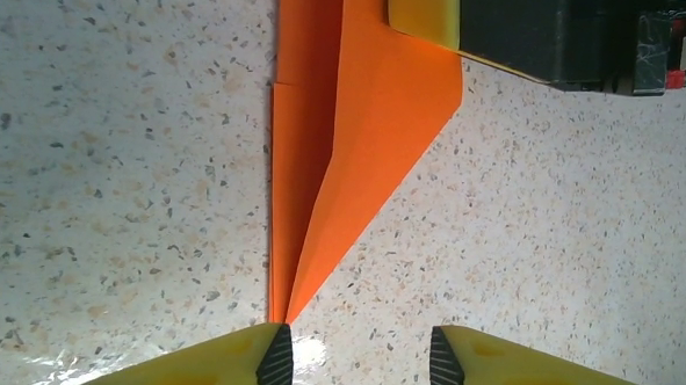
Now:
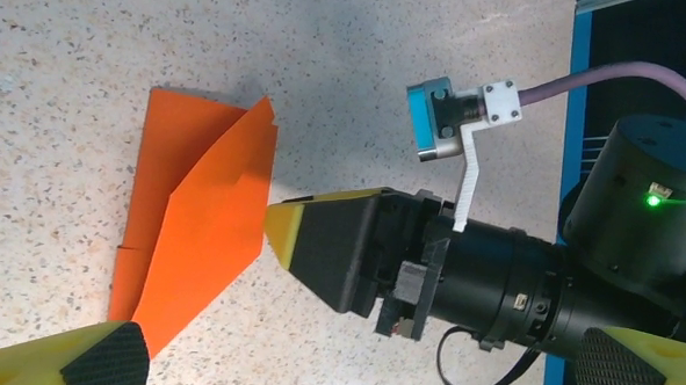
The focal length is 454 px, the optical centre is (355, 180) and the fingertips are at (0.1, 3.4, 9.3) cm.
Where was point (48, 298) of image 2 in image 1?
[176, 166]
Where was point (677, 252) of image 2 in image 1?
out of view
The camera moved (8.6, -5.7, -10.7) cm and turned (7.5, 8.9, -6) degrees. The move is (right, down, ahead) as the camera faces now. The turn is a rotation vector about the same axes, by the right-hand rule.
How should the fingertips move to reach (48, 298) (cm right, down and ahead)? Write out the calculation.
Match in image 1: (176, 166)
Lens distortion: small
With the camera's turn undone = (176, 166) rotated by (-7.5, -8.9, 6) degrees = (88, 203)
Shift in y = 203 - 298 = -95 px
Pixels from centre = 203 - 180 = 23 px
Depth = (focal length * move down - pixels from centre * move ahead) / shift = (454 * (-5.7) - 23 * (-10.7)) / (-95) = (-2587.8 - (-246.1)) / (-95) = -2341.7 / (-95) = 24.6 cm
Right of the camera ~ -16.9 cm
Down from the camera ~ 6.5 cm
Offset = (right, down, depth) - fingertips = (-16.9, 6.5, 24.6) - (0.1, 3.4, 9.3) = (-17.0, 3.1, 15.3) cm
Would the fingertips close on that exact spot? no
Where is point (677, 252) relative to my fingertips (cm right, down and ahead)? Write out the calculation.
Match in image 1: out of view, so can't triangulate
Depth ~ 17.5 cm
Right of the camera ~ 12.6 cm
Down from the camera ~ 2.8 cm
Offset = (right, down, depth) - fingertips = (12.6, 2.8, 17.5) - (0.1, 3.4, 9.3) = (12.5, -0.6, 8.2) cm
Would the fingertips close on that exact spot? no
